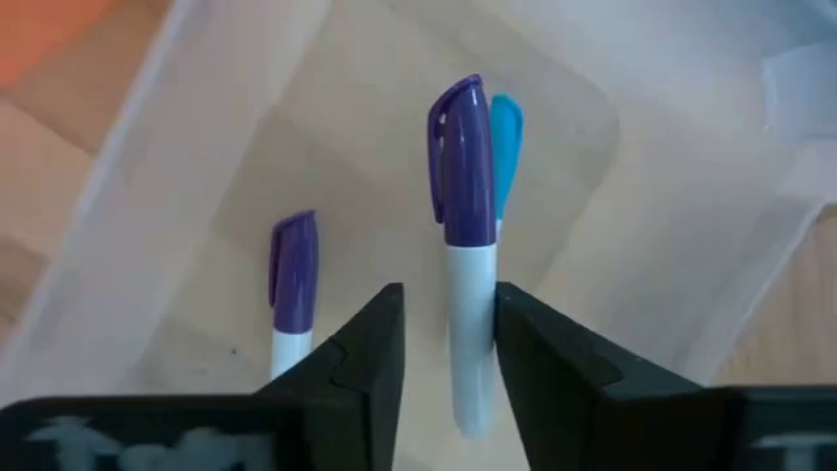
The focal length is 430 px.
Quick one: is the purple cap at 294,250 leftward of the tool tip?
=> yes
Straight-line distance, gripper fingertips to the blue cap at 506,115?
=> Roughly 6 cm.
How far does the arm still need to advance before the fingertips are even with the purple cap at 294,250?
=> I'd say 3 cm.
Figure out the distance from the fingertips to the purple-capped white marker at 458,119.
=> Looks like 5 cm.
